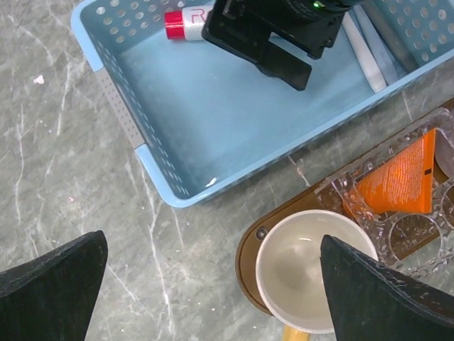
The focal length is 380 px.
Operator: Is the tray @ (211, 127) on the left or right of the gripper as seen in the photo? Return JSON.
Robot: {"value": "left"}
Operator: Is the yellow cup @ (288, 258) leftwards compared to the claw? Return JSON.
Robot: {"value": false}
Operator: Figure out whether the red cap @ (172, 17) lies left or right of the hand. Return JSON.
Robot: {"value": "left"}
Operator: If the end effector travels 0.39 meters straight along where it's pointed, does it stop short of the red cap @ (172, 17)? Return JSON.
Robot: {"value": false}
